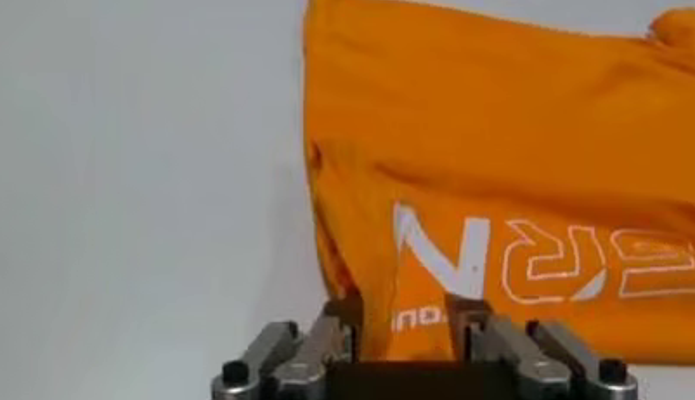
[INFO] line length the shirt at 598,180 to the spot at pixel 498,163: 7 cm
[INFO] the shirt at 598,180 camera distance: 35 cm
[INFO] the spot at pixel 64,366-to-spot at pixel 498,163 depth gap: 11 cm
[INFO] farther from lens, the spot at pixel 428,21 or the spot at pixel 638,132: The spot at pixel 428,21
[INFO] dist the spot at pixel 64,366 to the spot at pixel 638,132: 38 cm
